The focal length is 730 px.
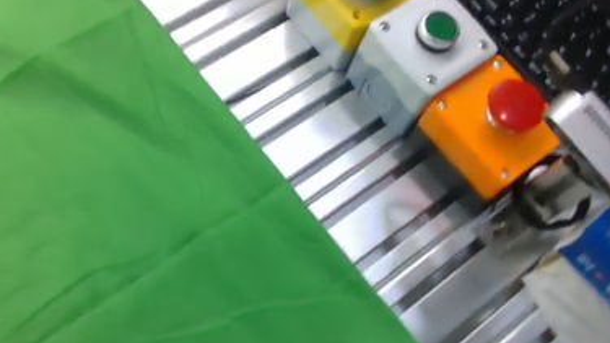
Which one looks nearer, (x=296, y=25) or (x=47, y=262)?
(x=47, y=262)

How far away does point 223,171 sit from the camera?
0.534 metres

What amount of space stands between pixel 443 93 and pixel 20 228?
30.8 centimetres

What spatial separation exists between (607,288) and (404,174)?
162mm

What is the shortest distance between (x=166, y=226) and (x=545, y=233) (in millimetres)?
287

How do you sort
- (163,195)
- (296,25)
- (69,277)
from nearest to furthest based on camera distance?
(69,277)
(163,195)
(296,25)

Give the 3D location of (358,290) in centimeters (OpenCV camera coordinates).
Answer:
(3.8, 8.4, 51.8)

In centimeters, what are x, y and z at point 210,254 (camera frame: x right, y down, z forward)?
(-6.6, 5.8, 51.0)

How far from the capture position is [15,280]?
1.573ft

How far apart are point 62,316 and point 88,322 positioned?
0.017 meters

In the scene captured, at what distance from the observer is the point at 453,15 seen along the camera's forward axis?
1.771ft

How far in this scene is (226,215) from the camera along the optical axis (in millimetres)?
523

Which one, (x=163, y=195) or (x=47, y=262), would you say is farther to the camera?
(x=163, y=195)

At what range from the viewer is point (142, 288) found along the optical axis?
1.618ft

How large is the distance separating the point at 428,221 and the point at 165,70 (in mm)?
229

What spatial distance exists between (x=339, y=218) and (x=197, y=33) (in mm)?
185

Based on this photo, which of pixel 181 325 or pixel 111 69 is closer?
pixel 181 325

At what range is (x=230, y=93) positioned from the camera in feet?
1.854

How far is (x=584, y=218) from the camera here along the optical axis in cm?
51.6

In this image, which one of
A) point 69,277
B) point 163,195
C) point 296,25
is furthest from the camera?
point 296,25

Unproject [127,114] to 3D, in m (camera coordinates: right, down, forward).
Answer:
(-0.130, -0.042, 0.536)

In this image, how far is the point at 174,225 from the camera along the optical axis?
514 millimetres

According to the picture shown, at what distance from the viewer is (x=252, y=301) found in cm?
50.3
